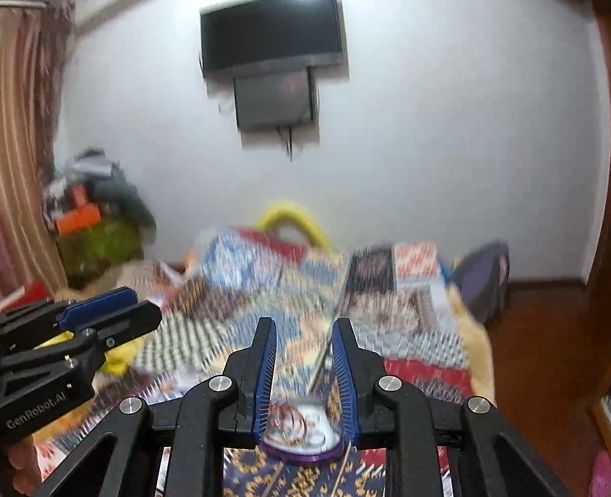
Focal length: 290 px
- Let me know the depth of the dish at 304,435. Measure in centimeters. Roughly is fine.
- 30 cm.
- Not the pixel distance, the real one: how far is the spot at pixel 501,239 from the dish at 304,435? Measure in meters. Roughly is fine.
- 1.63 m.
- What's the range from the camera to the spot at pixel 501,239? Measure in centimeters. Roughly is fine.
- 143 cm.
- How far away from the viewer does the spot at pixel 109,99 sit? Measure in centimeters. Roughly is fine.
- 145 cm.
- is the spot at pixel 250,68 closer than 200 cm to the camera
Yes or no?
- Yes.
